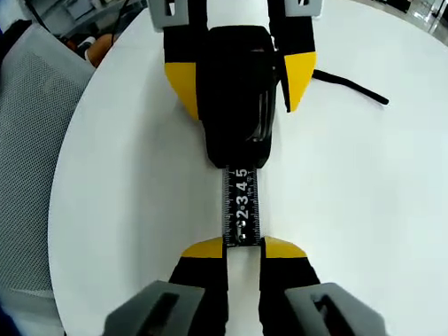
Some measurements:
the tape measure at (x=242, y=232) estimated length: 2.1 in
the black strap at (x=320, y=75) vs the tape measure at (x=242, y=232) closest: the tape measure
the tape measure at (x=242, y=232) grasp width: 0.9 in
